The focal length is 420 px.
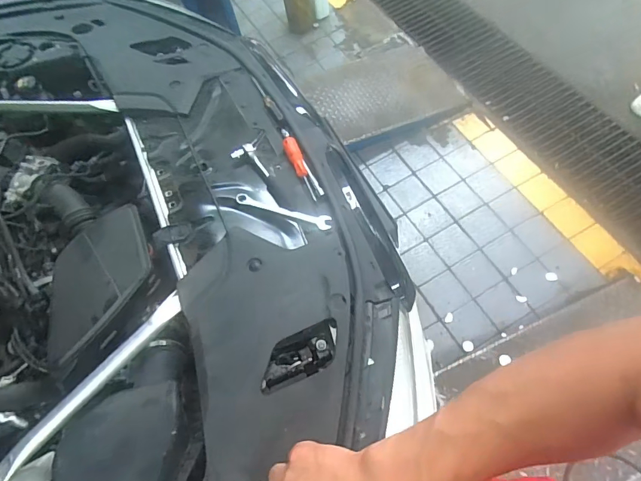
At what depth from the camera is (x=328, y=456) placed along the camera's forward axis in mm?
381

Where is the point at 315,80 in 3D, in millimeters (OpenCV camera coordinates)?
(-27, -848, 2235)

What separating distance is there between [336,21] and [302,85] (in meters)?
0.559

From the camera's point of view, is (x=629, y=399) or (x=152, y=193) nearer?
(x=629, y=399)

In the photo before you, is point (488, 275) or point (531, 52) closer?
point (488, 275)

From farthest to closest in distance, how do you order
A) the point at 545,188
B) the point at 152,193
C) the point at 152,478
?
the point at 545,188
the point at 152,193
the point at 152,478

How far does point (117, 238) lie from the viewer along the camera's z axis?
84.4cm

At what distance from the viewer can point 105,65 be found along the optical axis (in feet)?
3.596

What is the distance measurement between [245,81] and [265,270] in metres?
0.527

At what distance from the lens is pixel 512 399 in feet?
1.070

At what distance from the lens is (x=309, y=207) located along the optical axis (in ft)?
2.830

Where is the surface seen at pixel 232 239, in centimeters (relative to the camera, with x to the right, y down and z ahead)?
(-17.1, -0.3, 81.9)

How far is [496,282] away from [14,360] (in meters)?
1.553

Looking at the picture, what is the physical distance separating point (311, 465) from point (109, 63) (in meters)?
1.118

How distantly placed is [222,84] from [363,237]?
0.551m

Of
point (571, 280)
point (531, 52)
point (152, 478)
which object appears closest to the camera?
point (152, 478)

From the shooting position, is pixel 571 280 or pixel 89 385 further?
pixel 571 280

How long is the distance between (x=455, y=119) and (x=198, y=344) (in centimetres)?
173.7

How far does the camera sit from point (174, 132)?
0.973 meters

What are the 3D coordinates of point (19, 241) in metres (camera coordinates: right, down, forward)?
(-0.661, 0.003, 0.926)

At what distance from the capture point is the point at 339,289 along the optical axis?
2.543 feet

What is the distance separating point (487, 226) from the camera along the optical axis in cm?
178.6

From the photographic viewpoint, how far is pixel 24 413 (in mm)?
861
